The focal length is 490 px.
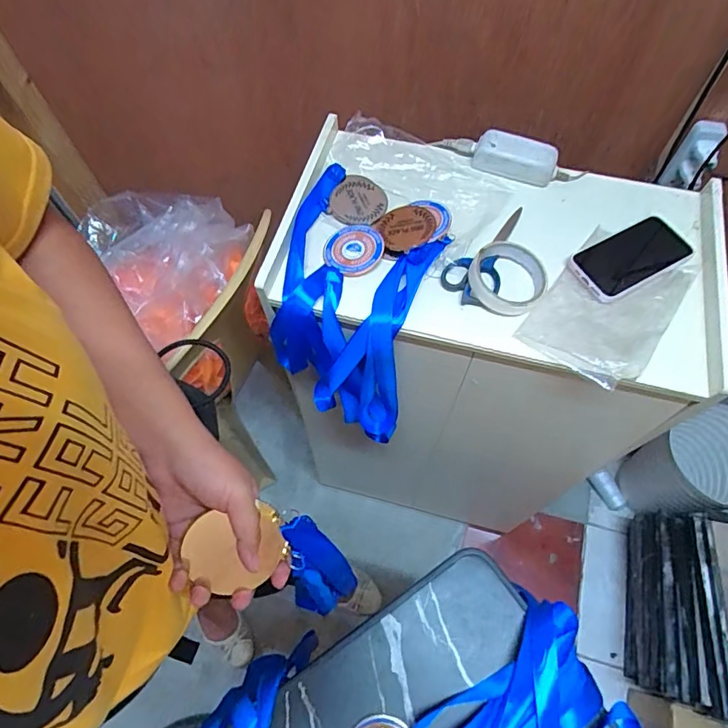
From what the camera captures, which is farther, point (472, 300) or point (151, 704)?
point (151, 704)

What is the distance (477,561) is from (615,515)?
882 millimetres

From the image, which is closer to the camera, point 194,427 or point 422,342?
point 194,427

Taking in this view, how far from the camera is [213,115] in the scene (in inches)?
43.85

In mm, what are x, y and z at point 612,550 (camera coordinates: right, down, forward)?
(622, 466, 1219)

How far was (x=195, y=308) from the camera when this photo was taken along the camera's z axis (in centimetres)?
74.6

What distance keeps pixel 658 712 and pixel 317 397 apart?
3.105 feet

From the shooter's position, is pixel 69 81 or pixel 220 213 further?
pixel 69 81

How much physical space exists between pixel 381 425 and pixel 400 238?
0.272 meters

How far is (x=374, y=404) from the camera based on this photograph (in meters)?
0.692

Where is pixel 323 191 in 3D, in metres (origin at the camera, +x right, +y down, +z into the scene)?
(-0.054, -0.231, 0.652)

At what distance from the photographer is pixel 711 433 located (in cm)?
105.0

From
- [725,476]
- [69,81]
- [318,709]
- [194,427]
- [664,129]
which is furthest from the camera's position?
[69,81]

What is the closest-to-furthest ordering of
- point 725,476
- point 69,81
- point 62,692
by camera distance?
1. point 62,692
2. point 725,476
3. point 69,81

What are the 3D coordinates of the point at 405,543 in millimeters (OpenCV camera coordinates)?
(104, 445, 1206)

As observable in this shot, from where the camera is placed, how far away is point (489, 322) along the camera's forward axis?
1.823 ft

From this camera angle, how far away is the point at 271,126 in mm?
1043

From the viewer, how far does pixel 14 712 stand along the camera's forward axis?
216mm

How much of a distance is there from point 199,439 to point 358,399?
1.087 feet

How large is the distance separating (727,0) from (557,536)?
108.4cm

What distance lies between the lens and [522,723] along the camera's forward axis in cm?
47.7

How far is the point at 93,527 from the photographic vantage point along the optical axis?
281mm

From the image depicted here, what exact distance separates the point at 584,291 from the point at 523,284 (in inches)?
2.75
